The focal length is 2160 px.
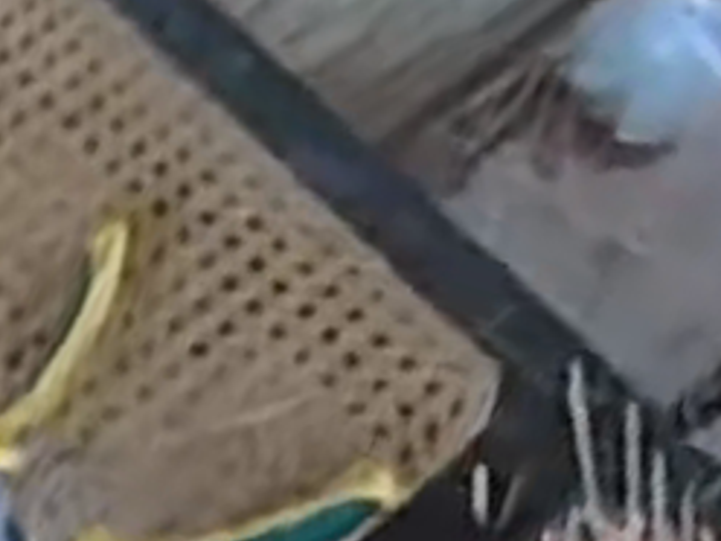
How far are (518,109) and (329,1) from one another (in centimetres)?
18.1

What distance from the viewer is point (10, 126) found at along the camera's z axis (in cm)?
77.4

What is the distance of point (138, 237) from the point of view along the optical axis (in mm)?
746

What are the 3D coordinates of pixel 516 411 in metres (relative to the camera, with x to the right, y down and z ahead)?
(0.052, 0.047, 0.722)

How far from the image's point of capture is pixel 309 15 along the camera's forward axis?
1.658 metres

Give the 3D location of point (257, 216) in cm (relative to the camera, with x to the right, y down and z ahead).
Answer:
(-3.6, -1.9, 75.8)

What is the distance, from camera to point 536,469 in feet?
2.331

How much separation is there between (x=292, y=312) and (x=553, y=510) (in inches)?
4.50

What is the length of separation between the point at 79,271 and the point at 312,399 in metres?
0.089

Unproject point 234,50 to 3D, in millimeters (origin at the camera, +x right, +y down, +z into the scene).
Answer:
(-46, -79, 777)

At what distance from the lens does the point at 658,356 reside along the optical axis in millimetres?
1552

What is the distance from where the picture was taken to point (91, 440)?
0.718 m

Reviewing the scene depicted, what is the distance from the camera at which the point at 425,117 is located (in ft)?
5.135

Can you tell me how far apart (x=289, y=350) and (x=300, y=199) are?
57 mm

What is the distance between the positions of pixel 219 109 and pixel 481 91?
0.821 meters

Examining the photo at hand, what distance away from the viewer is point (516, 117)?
5.206ft

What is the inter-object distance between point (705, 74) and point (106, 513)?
1.027 m

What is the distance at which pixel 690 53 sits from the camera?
1642 millimetres
